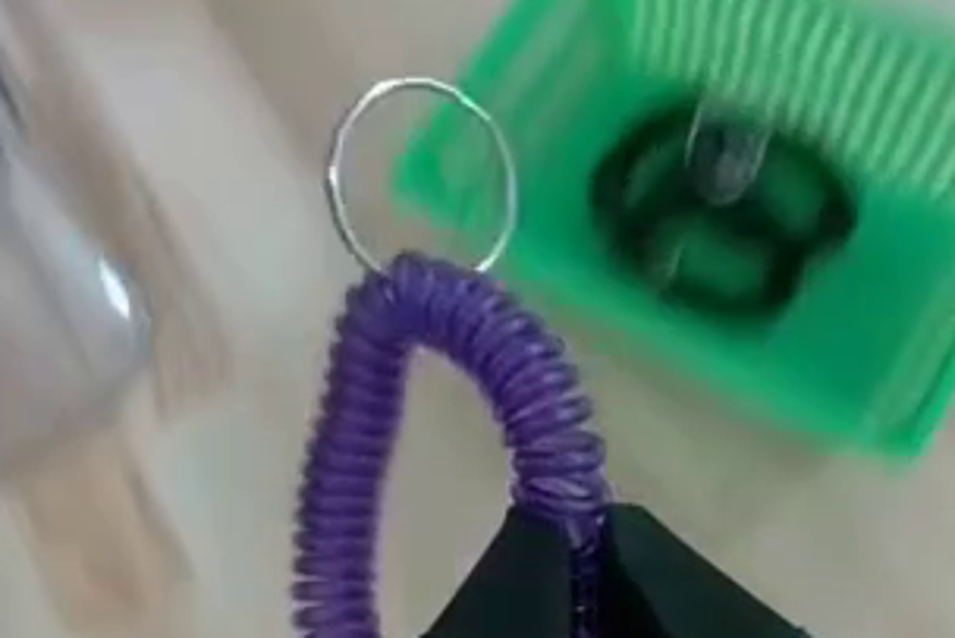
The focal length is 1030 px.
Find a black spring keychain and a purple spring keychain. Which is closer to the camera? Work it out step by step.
Black spring keychain: pixel (727, 199), depth ≈ 30.6 cm
Purple spring keychain: pixel (425, 303), depth ≈ 11.1 cm
Comparison: 11.1 < 30.6
Closer: purple spring keychain
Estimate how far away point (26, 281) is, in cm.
34.8
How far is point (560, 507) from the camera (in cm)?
10.2
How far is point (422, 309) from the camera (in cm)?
11.1
